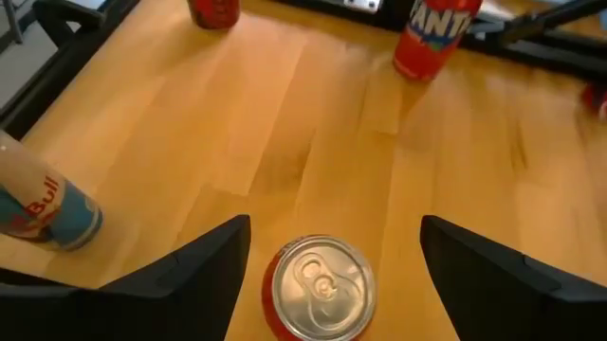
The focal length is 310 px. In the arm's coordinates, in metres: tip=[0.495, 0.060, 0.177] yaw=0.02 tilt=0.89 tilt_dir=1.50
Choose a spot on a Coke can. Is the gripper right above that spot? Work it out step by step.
Coke can: at (319, 283)
Where the gripper would land: (314, 268)
Error right in the picture ≈ 0.002 m
Error up in the picture ≈ -0.008 m
Picture right, in the arm's axes = (cos(yaw), sin(yaw)) = (cos(0.02), sin(0.02)) = (1.000, 0.020)
Picture up, in the arm's axes = (-sin(yaw), cos(yaw)) = (-0.020, 1.000)
Move = error right * picture right + error up * picture up = 0.002 * (1.000, 0.020) + (-0.008) * (-0.020, 1.000) = (0.002, -0.008) m
Goal = tip + move = (0.495, 0.060) + (0.002, -0.008) = (0.497, 0.052) m
Length of the move = sqrt(0.002^2 + (-0.008)^2) = 0.008 m
Lined up (within 0.02 m)? 0.008 < 0.02, so yes
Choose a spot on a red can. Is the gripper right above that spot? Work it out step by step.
Red can: at (441, 18)
Where the gripper would land: (314, 268)
Error right in the picture ≈ 0.142 m
Error up in the picture ≈ 0.266 m
Picture right, in the arm's axes = (cos(yaw), sin(yaw)) = (cos(0.02), sin(0.02)) = (1.000, 0.020)
Picture up, in the arm's axes = (-sin(yaw), cos(yaw)) = (-0.020, 1.000)
Move = error right * picture right + error up * picture up = 0.142 * (1.000, 0.020) + 0.266 * (-0.020, 1.000) = (0.137, 0.269) m
Goal = tip + move = (0.495, 0.060) + (0.137, 0.269) = (0.632, 0.329) m
Length of the move = sqrt(0.137^2 + 0.269^2) = 0.302 m
Lined up (within 0.02 m)? 0.302 >= 0.02, so no
